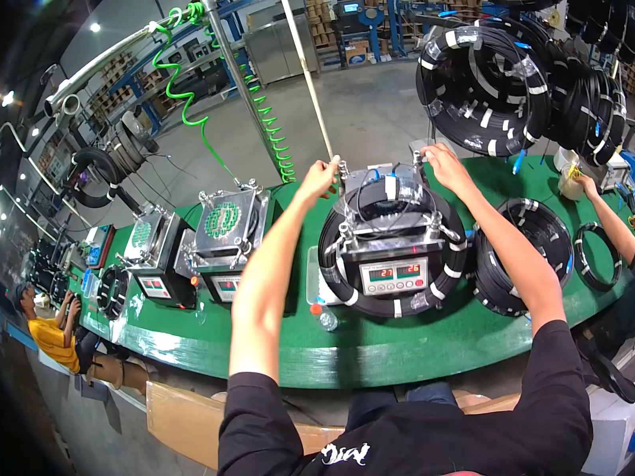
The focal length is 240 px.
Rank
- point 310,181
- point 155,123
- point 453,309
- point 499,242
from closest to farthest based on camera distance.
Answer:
1. point 499,242
2. point 310,181
3. point 453,309
4. point 155,123

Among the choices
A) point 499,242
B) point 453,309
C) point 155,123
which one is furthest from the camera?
point 155,123

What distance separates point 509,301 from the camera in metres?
0.428

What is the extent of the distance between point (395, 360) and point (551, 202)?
0.808 meters

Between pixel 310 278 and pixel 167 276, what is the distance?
0.474 metres

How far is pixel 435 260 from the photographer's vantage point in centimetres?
52.4

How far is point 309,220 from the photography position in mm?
834

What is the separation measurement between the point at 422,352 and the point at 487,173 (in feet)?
2.201

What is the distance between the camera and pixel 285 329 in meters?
0.683

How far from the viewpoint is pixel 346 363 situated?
0.592 meters

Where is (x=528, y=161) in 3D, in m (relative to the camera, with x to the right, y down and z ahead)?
(0.880, -0.313, 0.700)

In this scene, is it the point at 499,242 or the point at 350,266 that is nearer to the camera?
the point at 499,242

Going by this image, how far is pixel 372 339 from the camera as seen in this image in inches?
23.80

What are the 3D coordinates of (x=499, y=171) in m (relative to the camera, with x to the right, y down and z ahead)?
(0.674, -0.244, 0.698)

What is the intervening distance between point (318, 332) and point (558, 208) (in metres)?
0.971

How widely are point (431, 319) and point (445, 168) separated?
15.46 inches

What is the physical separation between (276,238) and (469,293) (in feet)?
1.735

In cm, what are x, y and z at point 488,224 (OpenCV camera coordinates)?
(29.8, -1.9, 35.0)

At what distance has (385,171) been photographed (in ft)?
1.724

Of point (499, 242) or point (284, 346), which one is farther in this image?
point (284, 346)

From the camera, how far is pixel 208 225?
23.31 inches

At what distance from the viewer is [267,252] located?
0.367 meters
